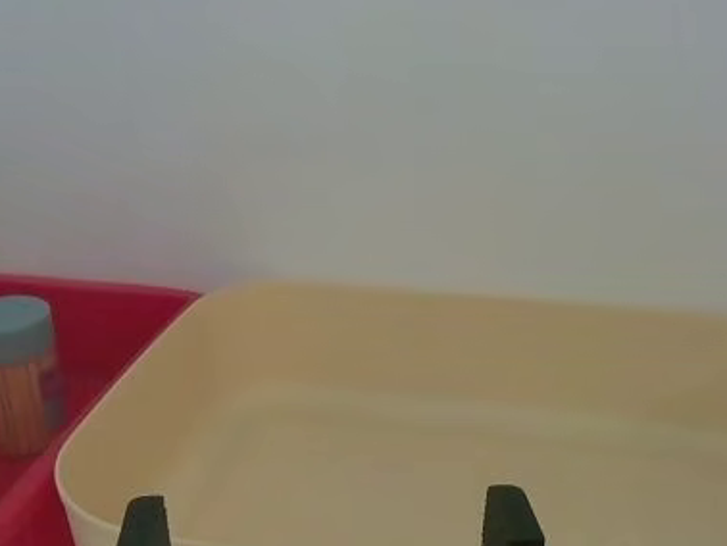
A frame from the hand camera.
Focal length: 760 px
[INFO] lens-to-surface at 422,341 distance: 43.6 cm
[INFO] the surface at 287,150 distance from lens: 42.8 cm
[INFO] the surface at 27,108 → the surface at 422,341 length: 27.9 cm
[INFO] foreground pick, the surface at 27,108 vs the surface at 149,466: The surface at 149,466
[INFO] the surface at 335,120 depth (from camera): 41.4 cm
[INFO] the surface at 99,137 camera distance: 45.5 cm
[INFO] sensor-to-surface at 431,264 distance: 42.6 cm
